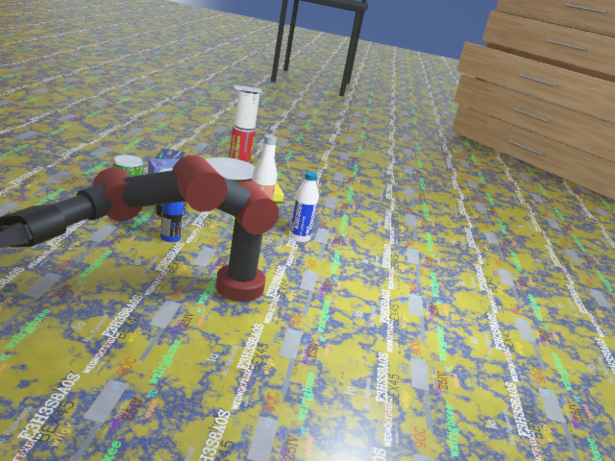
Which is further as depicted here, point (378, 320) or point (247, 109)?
point (247, 109)

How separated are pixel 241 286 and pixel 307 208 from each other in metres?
0.334

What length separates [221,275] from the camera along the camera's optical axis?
3.771ft

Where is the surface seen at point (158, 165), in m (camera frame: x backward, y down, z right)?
(-1.520, -0.172, -0.397)

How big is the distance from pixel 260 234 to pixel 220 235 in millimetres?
291

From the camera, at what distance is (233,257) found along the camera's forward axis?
1.127 m

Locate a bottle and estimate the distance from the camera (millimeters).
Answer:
[171, 222], 1283 millimeters

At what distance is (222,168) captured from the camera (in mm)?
1774

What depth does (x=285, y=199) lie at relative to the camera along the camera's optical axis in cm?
165.3

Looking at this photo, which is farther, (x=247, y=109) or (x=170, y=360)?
(x=247, y=109)

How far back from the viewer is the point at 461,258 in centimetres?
150.2

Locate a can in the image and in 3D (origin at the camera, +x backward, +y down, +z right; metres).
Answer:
(242, 144), at (-1.834, -0.276, -0.208)

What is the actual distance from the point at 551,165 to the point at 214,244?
1.639m

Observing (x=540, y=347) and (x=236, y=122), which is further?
(x=236, y=122)

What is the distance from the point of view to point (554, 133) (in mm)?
2298

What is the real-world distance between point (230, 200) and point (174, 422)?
39.4 centimetres

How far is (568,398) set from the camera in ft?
3.433

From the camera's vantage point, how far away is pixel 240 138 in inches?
71.88

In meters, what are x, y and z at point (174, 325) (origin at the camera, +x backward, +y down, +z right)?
(-1.034, 0.171, -0.240)
